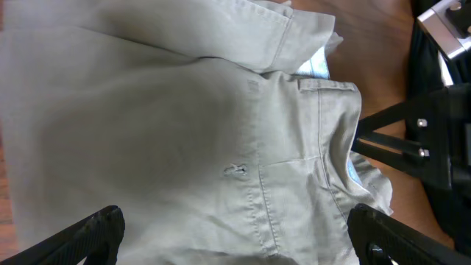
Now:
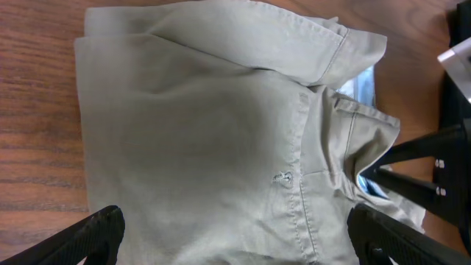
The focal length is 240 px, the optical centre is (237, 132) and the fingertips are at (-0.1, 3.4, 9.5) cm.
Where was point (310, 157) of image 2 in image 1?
[272, 147]
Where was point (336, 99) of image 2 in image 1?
[296, 81]
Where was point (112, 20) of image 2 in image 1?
[33, 12]
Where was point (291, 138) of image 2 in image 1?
[243, 128]
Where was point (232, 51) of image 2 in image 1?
[172, 40]
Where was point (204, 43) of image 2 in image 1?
[139, 33]
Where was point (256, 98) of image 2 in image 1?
[201, 88]
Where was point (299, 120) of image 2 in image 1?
[251, 109]
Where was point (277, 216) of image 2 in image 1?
[233, 210]
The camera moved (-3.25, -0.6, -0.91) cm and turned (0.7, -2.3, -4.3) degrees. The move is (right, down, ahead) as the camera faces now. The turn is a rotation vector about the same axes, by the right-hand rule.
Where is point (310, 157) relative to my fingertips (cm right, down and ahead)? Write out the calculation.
In image 1: (272, 147)
Lens distortion: small
Corrected for the turn = (272, 147) rotated by (-0.7, 2.3, 4.3) degrees = (281, 153)
Parallax in x = 281 - 310 = -29 px
Pixels from centre = 281 - 237 = 44 px
Depth = (focal length * move right - pixels from centre * move ahead) / parallax = (240 * (-3.25) - 44 * (-0.91)) / (-29) = (-780 - (-40.04)) / (-29) = -739.96 / (-29) = 25.5 cm
Right of the camera = (x - centre x) * depth / focal length = (310 - 237) * 25.5 / 240 = 7.8 cm
Down from the camera = (y - centre y) * depth / focal length = (157 - 132) * 25.5 / 240 = 2.7 cm
Offset = (right, down, depth) - fingertips = (7.8, 2.7, 25.5) - (-0.1, 3.4, 9.5) = (7.9, -0.7, 16.0) cm
Between the fingers? no
